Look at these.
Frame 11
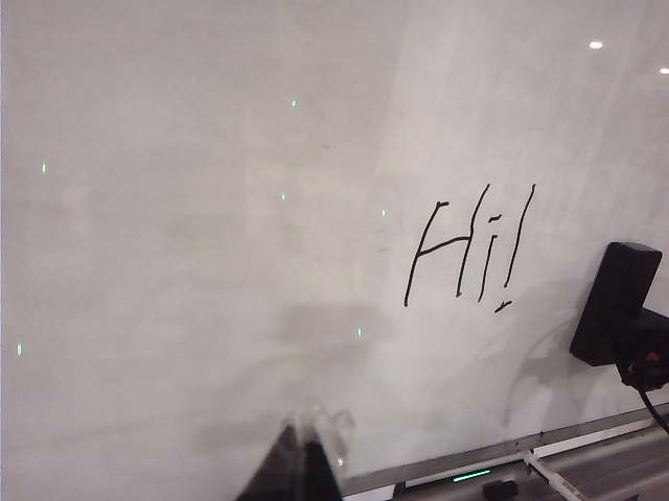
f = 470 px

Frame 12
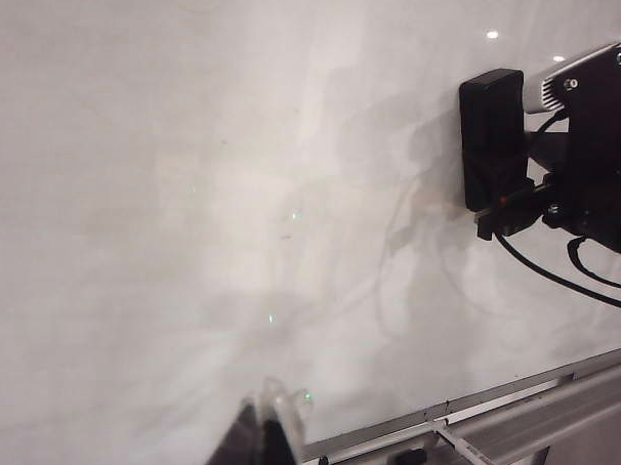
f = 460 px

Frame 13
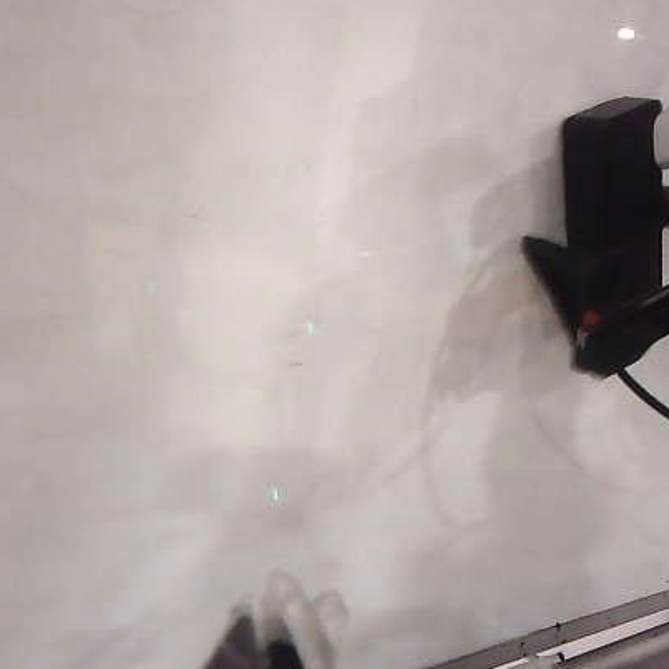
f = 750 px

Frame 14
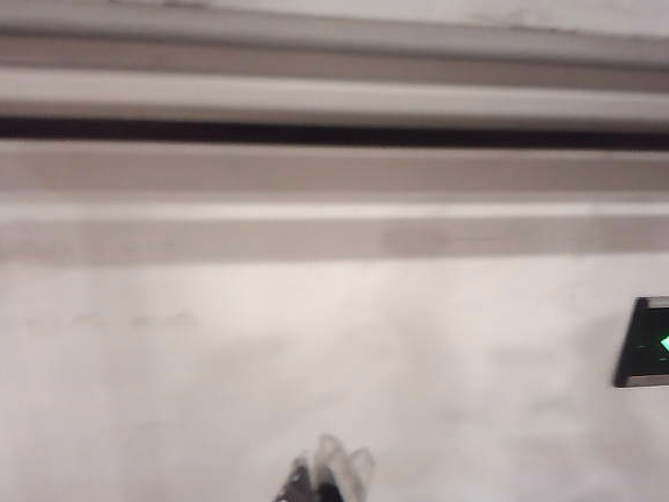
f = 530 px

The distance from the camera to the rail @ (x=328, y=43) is 30.3 cm.
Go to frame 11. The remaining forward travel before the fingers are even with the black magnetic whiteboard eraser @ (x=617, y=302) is 23.6 cm.
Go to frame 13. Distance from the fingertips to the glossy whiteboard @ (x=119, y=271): 15.3 cm.
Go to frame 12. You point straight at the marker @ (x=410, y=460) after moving 12.8 cm right and 26.4 cm down.
